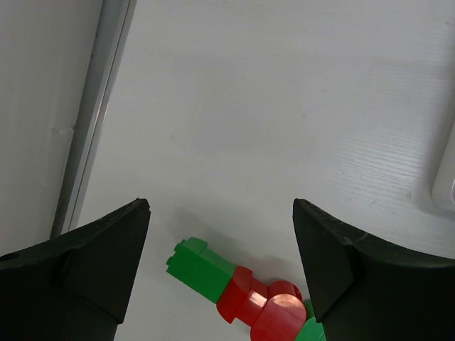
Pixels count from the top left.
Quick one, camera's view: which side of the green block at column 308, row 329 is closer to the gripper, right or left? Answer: Left
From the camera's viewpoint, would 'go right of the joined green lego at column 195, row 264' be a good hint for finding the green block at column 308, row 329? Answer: Yes
